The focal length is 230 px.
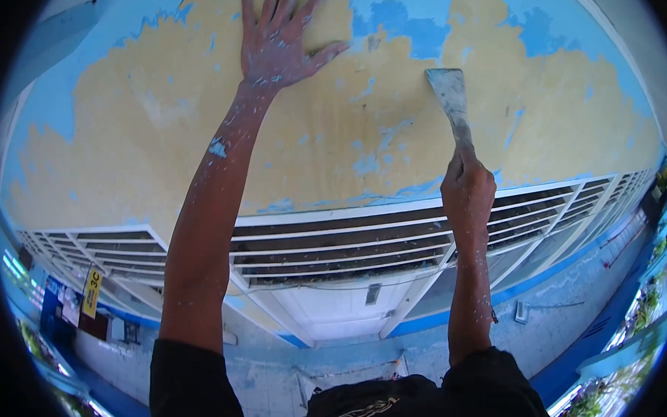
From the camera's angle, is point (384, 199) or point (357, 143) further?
point (384, 199)

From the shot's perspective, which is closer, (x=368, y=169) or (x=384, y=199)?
(x=368, y=169)

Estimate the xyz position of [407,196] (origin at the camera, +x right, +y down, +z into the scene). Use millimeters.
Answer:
(175, -28, 519)

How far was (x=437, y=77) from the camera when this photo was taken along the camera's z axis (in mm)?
296

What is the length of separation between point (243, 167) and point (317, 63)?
6.70 inches

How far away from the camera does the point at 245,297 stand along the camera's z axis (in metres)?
0.993

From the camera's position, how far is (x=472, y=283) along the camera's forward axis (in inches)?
10.93

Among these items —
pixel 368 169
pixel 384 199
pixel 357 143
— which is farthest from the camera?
pixel 384 199

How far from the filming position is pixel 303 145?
1.313ft

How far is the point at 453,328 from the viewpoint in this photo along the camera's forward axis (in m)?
0.316

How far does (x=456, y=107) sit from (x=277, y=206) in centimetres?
41.8

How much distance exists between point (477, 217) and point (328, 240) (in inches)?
19.13

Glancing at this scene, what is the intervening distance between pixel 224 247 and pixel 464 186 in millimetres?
301

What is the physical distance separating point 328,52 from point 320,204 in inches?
12.96

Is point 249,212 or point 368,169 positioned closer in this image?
point 368,169

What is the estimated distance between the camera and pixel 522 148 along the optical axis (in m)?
0.426

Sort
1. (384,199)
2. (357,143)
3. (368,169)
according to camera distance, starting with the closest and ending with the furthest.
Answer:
(357,143) < (368,169) < (384,199)

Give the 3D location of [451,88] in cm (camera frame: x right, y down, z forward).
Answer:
(19.0, -19.3, 29.6)

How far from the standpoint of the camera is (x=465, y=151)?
27.7 centimetres

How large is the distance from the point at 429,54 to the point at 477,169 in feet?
0.641

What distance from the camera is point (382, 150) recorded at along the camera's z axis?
0.418 metres

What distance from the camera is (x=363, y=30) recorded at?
0.251m

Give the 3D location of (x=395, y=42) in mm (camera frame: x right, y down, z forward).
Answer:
(89, -245, 264)
